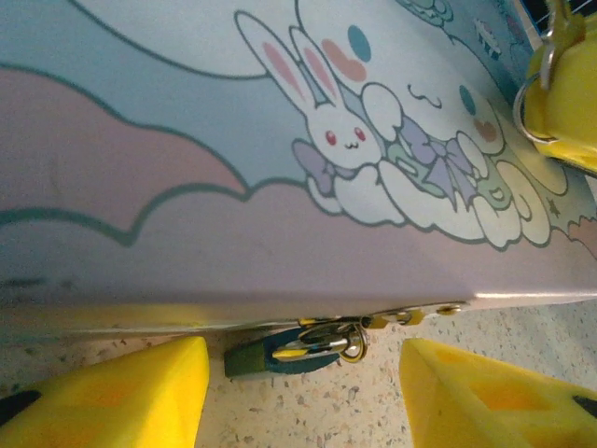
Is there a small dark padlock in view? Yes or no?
Yes.
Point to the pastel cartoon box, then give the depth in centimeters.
(280, 139), 4.5 centimetres
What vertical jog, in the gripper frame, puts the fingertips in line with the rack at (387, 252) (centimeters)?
Not visible.
